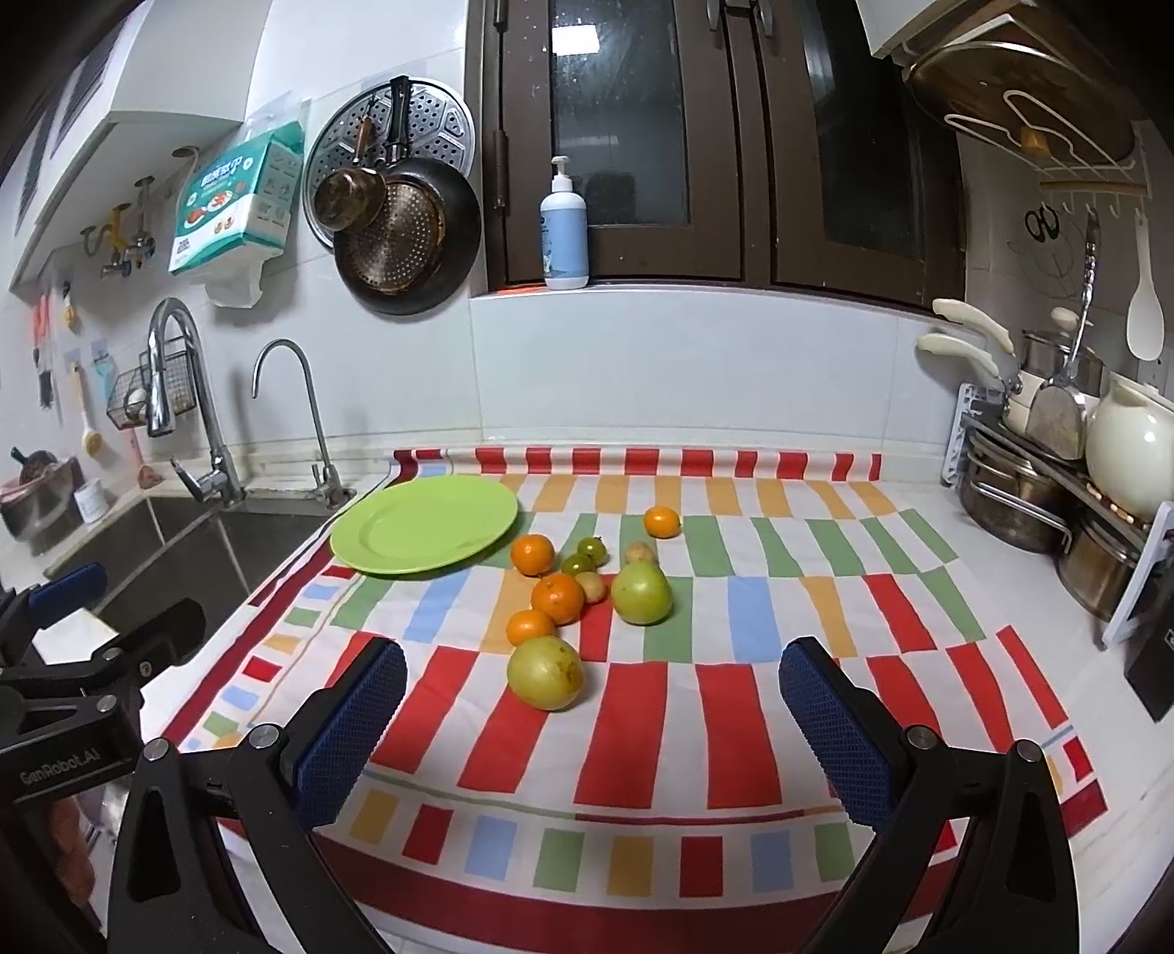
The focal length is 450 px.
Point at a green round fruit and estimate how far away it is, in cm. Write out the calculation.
Pixel: (642, 594)
Opposite edges: (628, 564), (653, 623)
Size in pixels = √((653 - 628)² + (623 - 564)²) = 64 px
Physical size ≈ 5.0 cm
Distance = focal length × physical size / size in pixels = 450 × 5.0 / 64 = 35.2 cm
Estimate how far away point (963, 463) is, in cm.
52.0
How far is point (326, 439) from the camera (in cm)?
66.5
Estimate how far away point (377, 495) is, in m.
0.543
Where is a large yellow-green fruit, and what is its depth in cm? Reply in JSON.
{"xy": [544, 674], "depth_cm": 26.3}
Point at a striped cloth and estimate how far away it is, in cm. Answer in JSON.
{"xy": [670, 813], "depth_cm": 20.7}
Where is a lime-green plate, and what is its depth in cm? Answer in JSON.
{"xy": [434, 521], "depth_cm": 50.6}
